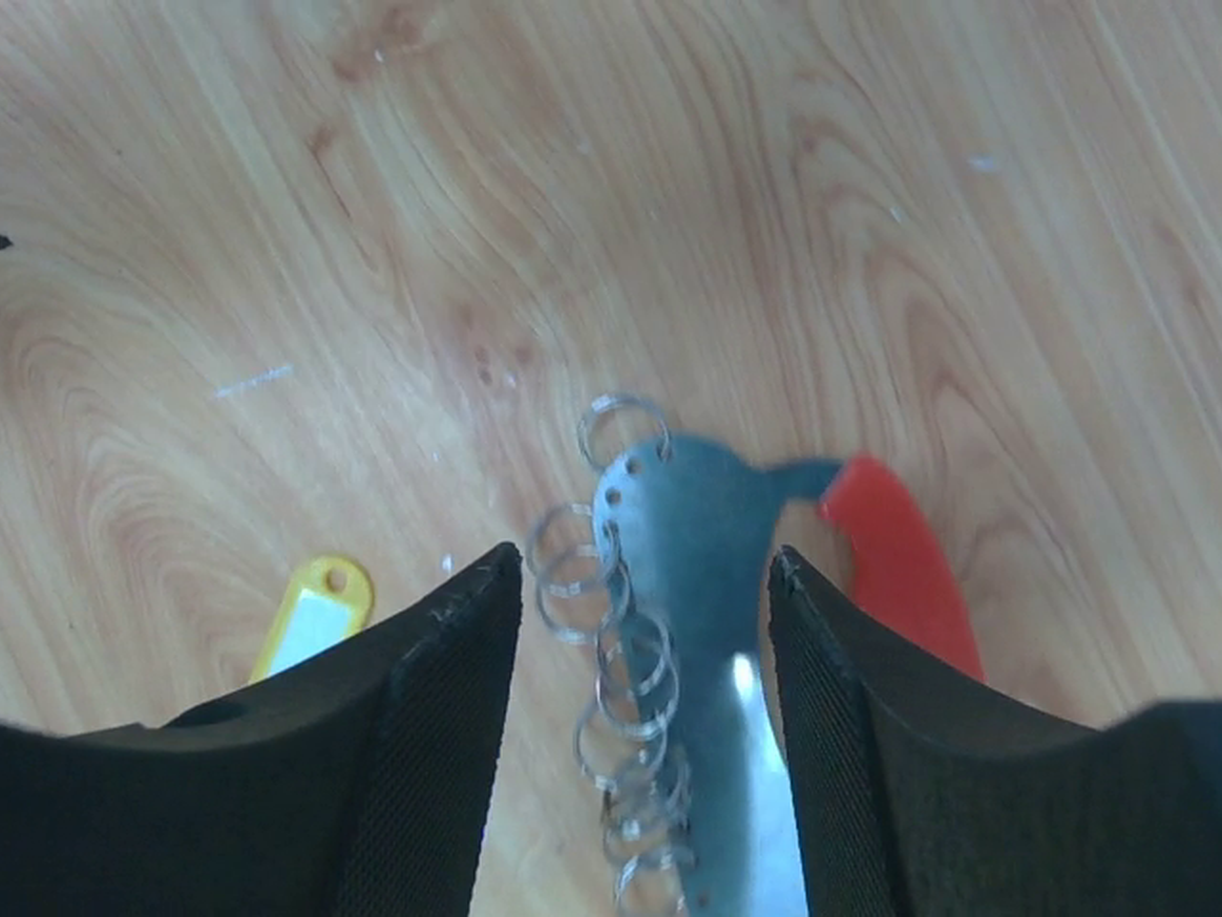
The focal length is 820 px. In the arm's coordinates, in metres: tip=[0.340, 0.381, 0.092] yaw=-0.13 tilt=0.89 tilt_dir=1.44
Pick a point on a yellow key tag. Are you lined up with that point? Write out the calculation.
Yellow key tag: at (327, 606)
Spot straight below the gripper: (654, 534)
Offset right in the image ~ -0.086 m
Offset up in the image ~ -0.020 m
Image right, in the arm's axes = (cos(yaw), sin(yaw)) = (cos(-0.13), sin(-0.13)) = (0.992, -0.130)
Image up, in the arm's axes = (-sin(yaw), cos(yaw)) = (0.130, 0.992)
Move = offset right * image right + offset up * image up = -0.086 * (0.992, -0.130) + (-0.020) * (0.130, 0.992) = (-0.088, -0.009) m
Goal = tip + move = (0.340, 0.381) + (-0.088, -0.009) = (0.252, 0.372) m
Length of the move = sqrt((-0.088)**2 + (-0.009)**2) = 0.088 m
Lined up (within 0.02 m)? 0.088 >= 0.02, so no
